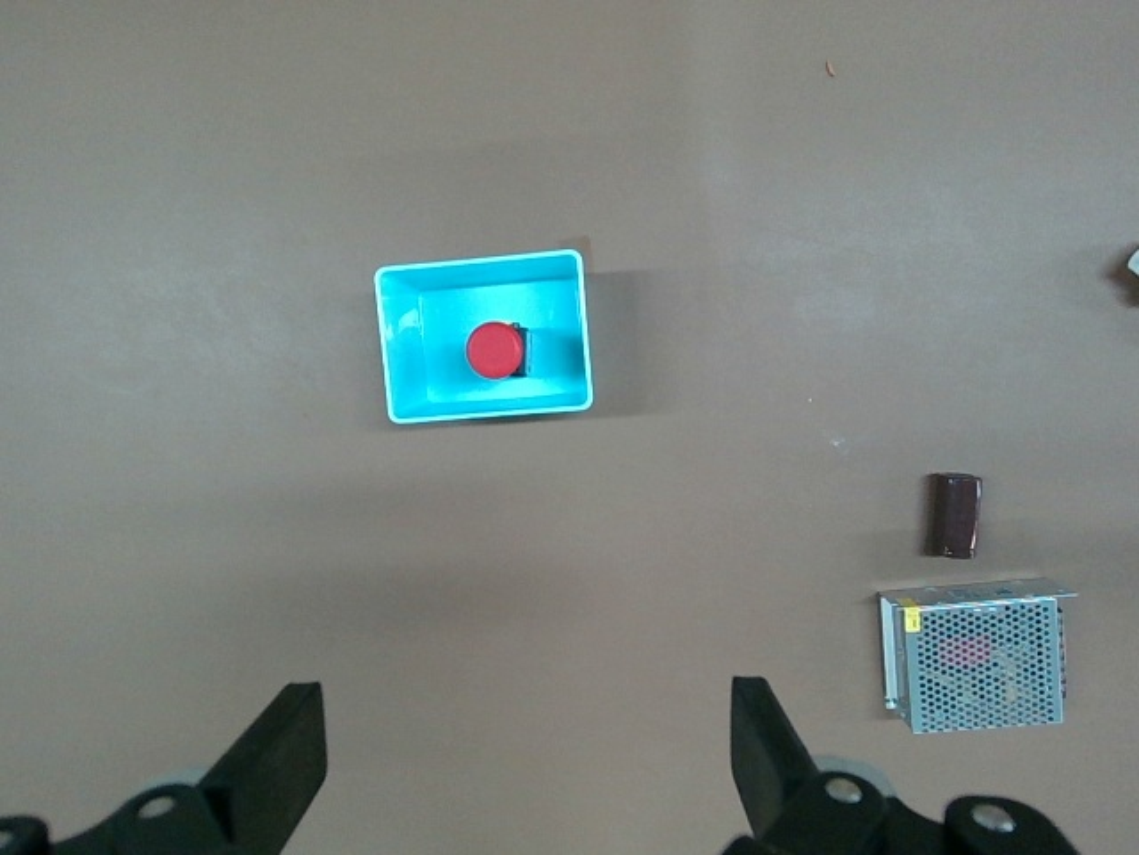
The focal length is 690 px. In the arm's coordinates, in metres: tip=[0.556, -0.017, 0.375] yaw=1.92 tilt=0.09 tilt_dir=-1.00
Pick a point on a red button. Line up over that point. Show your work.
Red button: pixel (495, 348)
Going straight down, the gripper lands at: (603, 461)
Offset right in the image ≈ -0.068 m
Offset up in the image ≈ 0.089 m
Image right, in the arm's axes = (cos(yaw), sin(yaw)) = (cos(1.92), sin(1.92)) = (-0.342, 0.940)
Image up, in the arm's axes = (-sin(yaw), cos(yaw)) = (-0.940, -0.342)
Move = offset right · image right + offset up · image up = -0.068 · (-0.342, 0.940) + 0.089 · (-0.940, -0.342) = (-0.060, -0.094) m
Goal = tip + move = (0.556, -0.017) + (-0.060, -0.094) = (0.496, -0.111) m
Distance to move = √((-0.060)² + (-0.094)²) = 0.112 m
Lined up before moving (within 0.02 m)? 0.112 ≥ 0.02, so no
